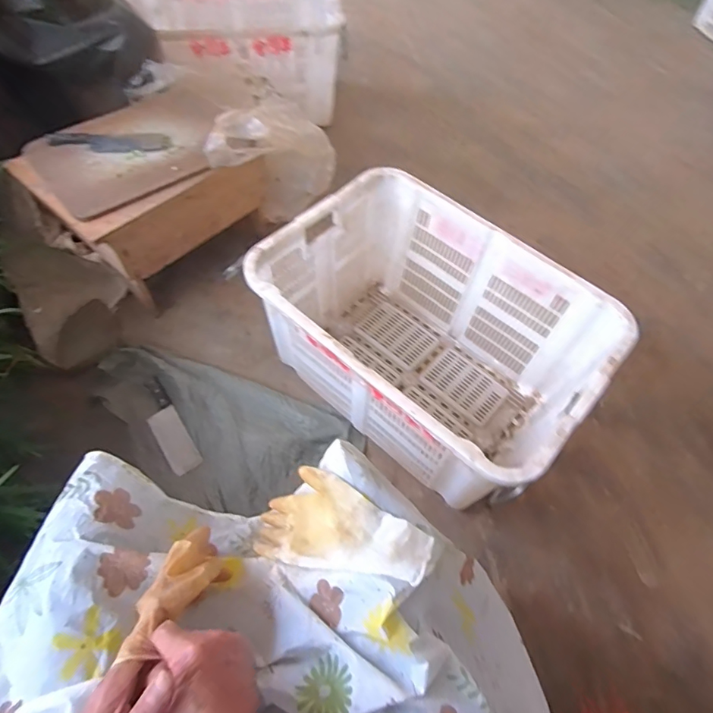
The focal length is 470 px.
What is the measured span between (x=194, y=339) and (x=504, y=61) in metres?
1.80

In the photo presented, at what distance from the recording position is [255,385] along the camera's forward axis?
3.678 feet

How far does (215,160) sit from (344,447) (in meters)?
0.78

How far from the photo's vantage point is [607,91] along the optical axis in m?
1.96

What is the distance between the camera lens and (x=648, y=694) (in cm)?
86.0

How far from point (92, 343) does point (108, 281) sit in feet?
0.56

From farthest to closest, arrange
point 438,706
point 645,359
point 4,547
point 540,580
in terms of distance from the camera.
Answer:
1. point 645,359
2. point 540,580
3. point 4,547
4. point 438,706

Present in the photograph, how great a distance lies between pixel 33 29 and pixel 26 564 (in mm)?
1291

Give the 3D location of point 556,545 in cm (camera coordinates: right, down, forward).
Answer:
(43.4, 41.1, 102.2)

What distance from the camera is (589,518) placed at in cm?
105.6

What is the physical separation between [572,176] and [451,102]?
0.56 m

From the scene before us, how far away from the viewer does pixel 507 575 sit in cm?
97.6

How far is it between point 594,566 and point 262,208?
1.19m

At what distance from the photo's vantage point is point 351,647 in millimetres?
513

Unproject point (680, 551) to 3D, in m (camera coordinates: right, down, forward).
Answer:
(0.713, 0.429, 1.037)

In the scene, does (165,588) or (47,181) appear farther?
(47,181)

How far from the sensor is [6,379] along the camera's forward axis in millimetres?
1070

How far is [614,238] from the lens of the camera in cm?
155.4

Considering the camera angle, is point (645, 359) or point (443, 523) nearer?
point (443, 523)

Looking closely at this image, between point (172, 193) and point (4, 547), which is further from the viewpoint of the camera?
point (172, 193)

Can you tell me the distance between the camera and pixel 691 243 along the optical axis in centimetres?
157.7

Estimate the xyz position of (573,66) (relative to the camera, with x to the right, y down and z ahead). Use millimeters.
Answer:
(941, -1260, 2044)

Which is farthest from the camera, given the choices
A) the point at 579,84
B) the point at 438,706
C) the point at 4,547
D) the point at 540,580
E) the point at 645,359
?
the point at 579,84
